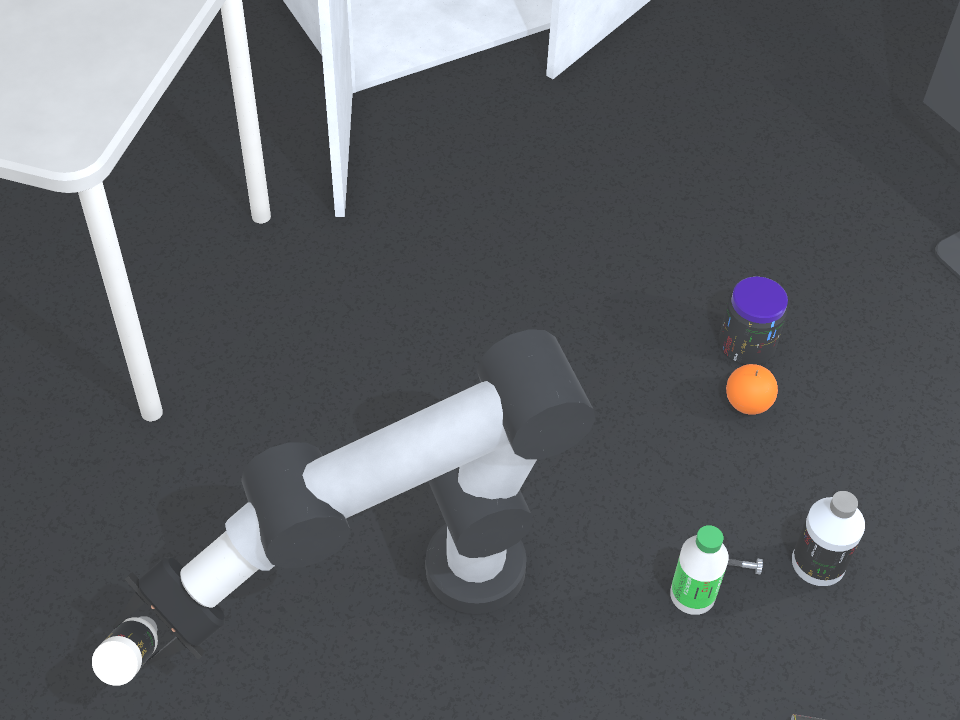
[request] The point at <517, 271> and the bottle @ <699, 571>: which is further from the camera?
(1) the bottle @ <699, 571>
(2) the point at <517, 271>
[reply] 2
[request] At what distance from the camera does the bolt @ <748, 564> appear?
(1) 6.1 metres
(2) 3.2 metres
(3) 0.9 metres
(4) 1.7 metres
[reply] 4
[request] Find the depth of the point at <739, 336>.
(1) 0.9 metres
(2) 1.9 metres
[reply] 2
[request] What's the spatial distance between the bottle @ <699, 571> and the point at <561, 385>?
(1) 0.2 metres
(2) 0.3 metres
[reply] 2
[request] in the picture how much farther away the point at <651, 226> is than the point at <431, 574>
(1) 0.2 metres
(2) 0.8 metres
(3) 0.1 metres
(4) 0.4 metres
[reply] 4
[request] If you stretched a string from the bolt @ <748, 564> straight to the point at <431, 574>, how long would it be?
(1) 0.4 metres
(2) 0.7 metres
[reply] 1
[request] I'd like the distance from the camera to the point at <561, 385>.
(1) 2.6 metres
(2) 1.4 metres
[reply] 2
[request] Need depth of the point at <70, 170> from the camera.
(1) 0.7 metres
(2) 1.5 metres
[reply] 2
